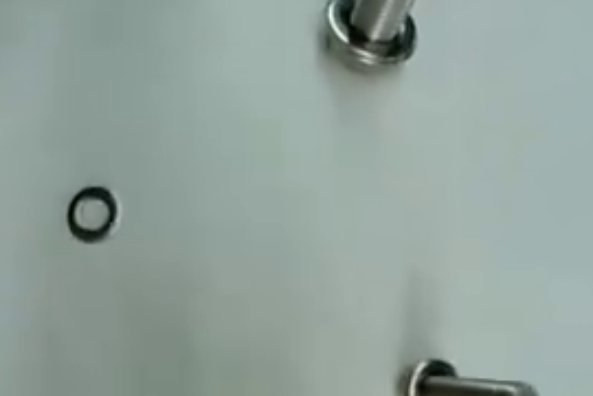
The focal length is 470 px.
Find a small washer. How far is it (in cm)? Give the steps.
Location: (95, 203)
Endpoints: (87, 243), (98, 187)
Span in the image = sqrt((98 - 87)^2 + (243 - 187)^2) = 57 px
Actual span: about 2.0 cm
Distance = focal length * actual span / span in the image = 470 * 2.0 / 57 = 16.5 cm
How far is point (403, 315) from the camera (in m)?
0.151
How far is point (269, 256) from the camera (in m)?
0.153
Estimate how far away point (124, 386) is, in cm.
14.4
